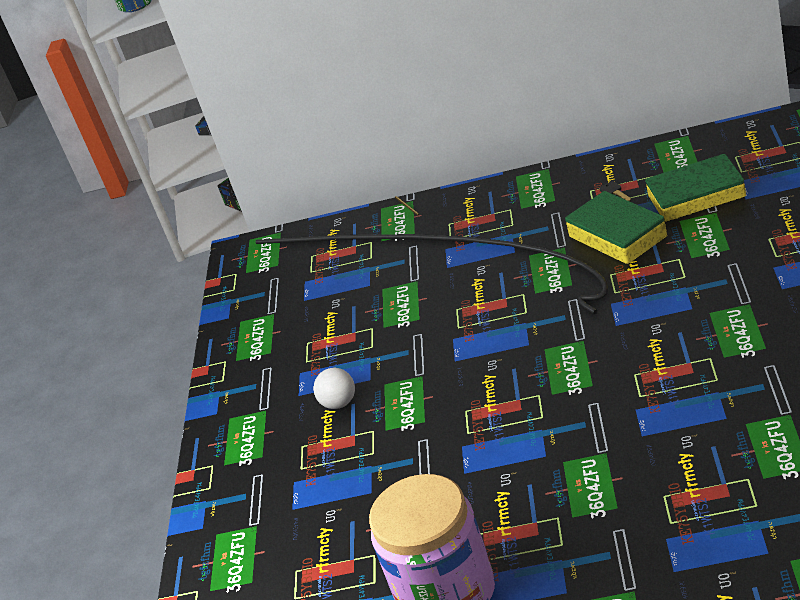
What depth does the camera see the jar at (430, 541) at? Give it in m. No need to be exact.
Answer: The depth of the jar at (430, 541) is 1.2 meters.
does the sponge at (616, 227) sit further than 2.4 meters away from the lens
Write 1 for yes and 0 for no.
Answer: 0
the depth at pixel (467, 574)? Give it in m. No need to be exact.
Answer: Judging by eye, pixel (467, 574) is 1.2 meters from the camera.
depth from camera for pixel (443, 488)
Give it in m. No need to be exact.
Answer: Measured from the camera, pixel (443, 488) is 1.2 meters away.
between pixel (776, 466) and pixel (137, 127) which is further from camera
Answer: From the camera's viewpoint, the farther of pixel (776, 466) and pixel (137, 127) is pixel (137, 127).
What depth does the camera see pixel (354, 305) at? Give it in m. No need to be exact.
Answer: The distance from the camera to pixel (354, 305) is 1.6 meters.
